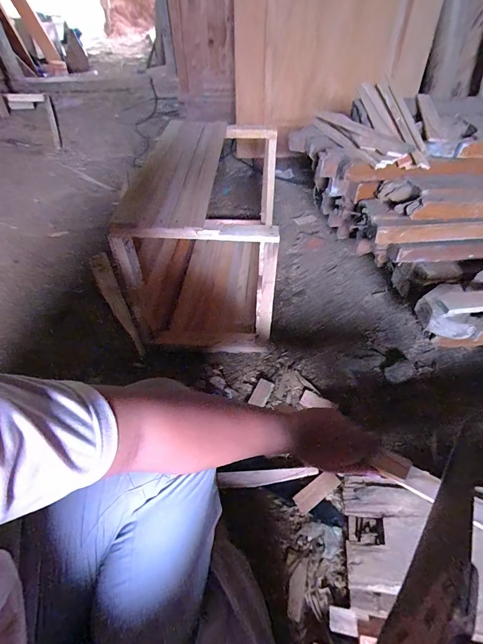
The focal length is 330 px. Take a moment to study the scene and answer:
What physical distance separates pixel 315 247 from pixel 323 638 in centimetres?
91.7

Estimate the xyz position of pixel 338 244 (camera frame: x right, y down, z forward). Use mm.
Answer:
(310, -248, 1063)

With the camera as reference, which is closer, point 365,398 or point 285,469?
point 285,469

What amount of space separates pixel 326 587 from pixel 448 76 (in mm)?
1929

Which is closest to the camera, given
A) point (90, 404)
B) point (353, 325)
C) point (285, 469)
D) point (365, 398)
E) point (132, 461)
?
point (90, 404)

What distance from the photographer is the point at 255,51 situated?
44.36 inches

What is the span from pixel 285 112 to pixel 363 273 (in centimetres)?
65.0

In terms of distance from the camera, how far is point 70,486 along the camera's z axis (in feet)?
0.939

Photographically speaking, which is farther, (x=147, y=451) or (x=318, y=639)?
(x=318, y=639)

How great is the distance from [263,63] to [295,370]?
3.462ft

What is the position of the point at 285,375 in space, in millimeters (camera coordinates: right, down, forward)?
(103, 125, 774)

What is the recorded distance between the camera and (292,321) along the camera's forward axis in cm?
88.4

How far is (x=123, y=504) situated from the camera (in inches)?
15.12

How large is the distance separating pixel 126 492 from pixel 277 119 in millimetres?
1228

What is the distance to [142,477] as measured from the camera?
0.393 m

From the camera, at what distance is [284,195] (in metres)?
1.282

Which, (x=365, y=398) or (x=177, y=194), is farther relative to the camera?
(x=365, y=398)

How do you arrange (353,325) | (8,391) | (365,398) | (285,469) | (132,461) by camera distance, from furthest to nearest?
(353,325), (365,398), (285,469), (132,461), (8,391)

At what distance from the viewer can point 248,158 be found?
1.258m

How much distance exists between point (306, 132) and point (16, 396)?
0.810 meters

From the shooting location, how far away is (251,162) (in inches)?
50.36

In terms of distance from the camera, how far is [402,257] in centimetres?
69.1

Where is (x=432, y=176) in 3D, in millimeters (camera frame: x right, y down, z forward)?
(391, -298, 677)
